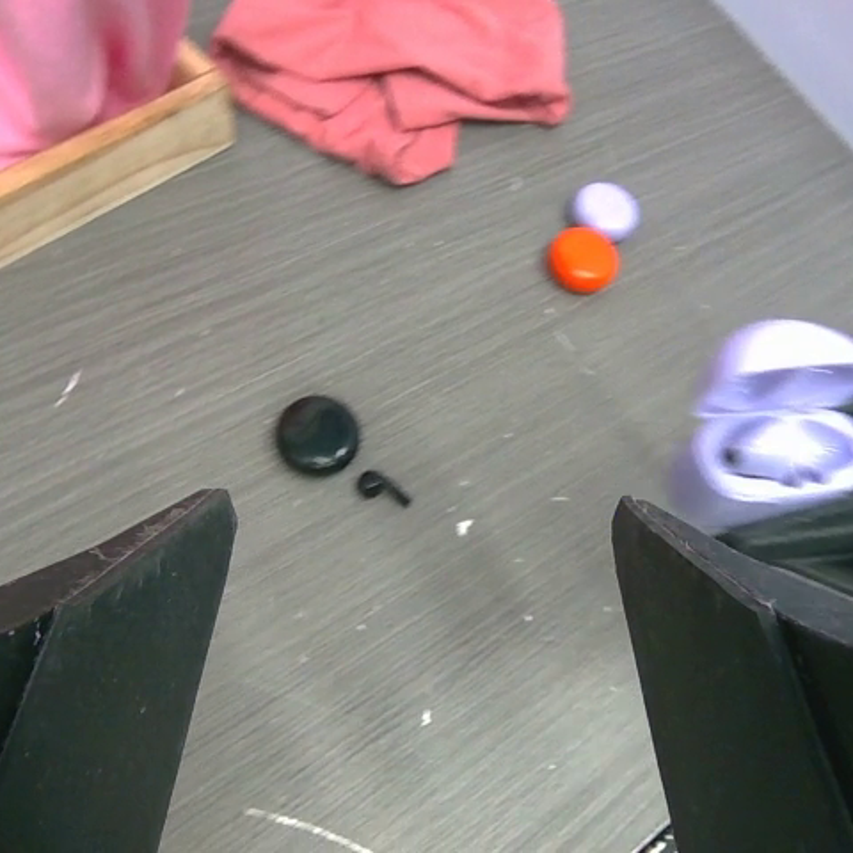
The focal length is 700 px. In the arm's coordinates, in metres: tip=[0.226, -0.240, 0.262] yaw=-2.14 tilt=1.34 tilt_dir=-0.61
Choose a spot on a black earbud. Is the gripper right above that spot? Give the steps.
Black earbud: pixel (372, 484)
Spot straight below the gripper: (327, 663)
Gap right in the image ≈ 0.018 m
Gap up in the image ≈ 0.097 m
Image right, in the arm's axes = (cos(yaw), sin(yaw)) = (cos(-2.14), sin(-2.14)) = (-0.539, -0.842)
Image up, in the arm's axes = (-sin(yaw), cos(yaw)) = (0.842, -0.539)
Move = gap right * image right + gap up * image up = 0.018 * (-0.539, -0.842) + 0.097 * (0.842, -0.539) = (0.072, -0.067) m
Target = tip + move = (0.226, -0.240) + (0.072, -0.067) = (0.298, -0.307) m
Distance to move = sqrt(0.072^2 + (-0.067)^2) = 0.098 m
Lined up (within 0.02 m)? 0.098 >= 0.02, so no
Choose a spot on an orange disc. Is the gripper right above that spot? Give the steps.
Orange disc: pixel (581, 256)
Spot straight below the gripper: (327, 663)
Gap right in the image ≈ 0.153 m
Gap up in the image ≈ 0.271 m
Image right, in the arm's axes = (cos(yaw), sin(yaw)) = (cos(-2.14), sin(-2.14)) = (-0.539, -0.842)
Image up, in the arm's axes = (-sin(yaw), cos(yaw)) = (0.842, -0.539)
Move = gap right * image right + gap up * image up = 0.153 * (-0.539, -0.842) + 0.271 * (0.842, -0.539) = (0.146, -0.275) m
Target = tip + move = (0.226, -0.240) + (0.146, -0.275) = (0.372, -0.515) m
Distance to move = sqrt(0.146^2 + (-0.275)^2) = 0.311 m
Lined up (within 0.02 m)? 0.311 >= 0.02, so no
